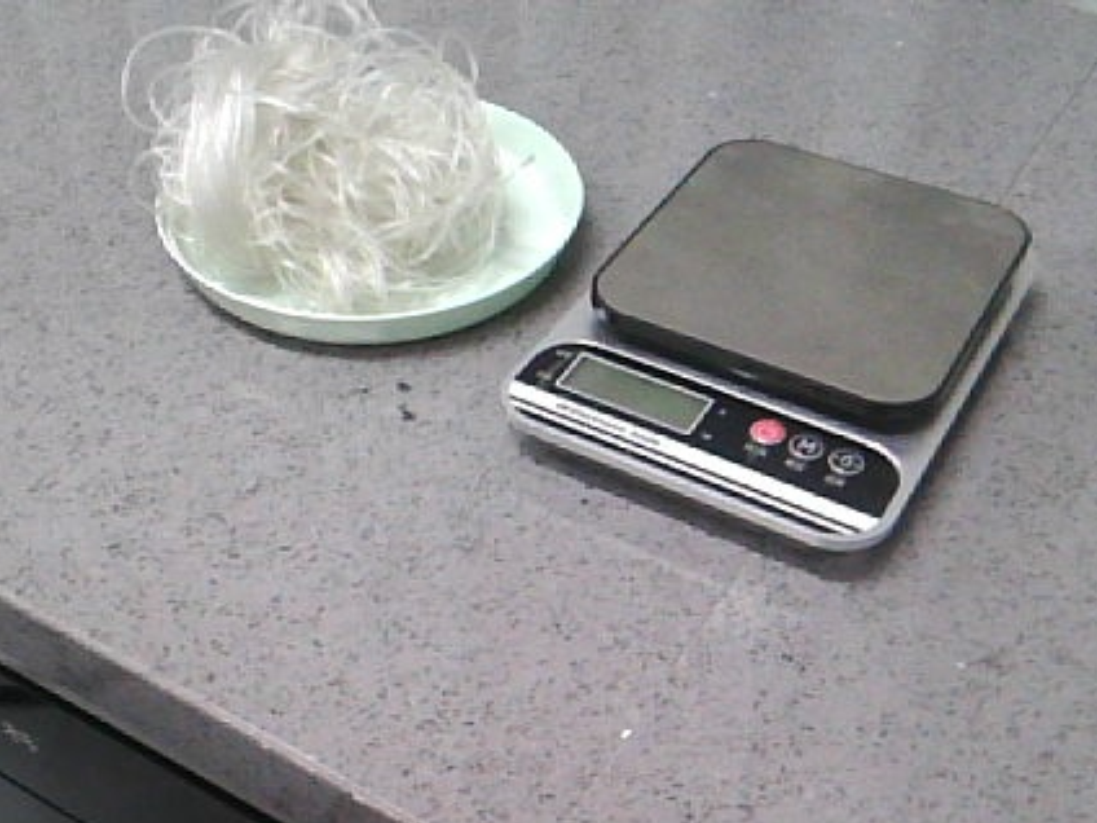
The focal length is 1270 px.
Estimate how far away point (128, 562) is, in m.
0.436
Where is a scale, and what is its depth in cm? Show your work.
Pixel: (772, 355)
Opposite edges: (610, 260), (963, 400)
Apparent span = sqrt((963 - 610)**2 + (400 - 260)**2) = 380 px
Real span ~ 14.1 cm
Depth = focal length * real span / apparent span = 1270 * 14.1 / 380 = 47.1 cm
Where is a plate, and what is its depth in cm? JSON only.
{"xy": [542, 187], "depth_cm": 57.3}
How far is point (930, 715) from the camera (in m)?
0.392
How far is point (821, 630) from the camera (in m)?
0.415
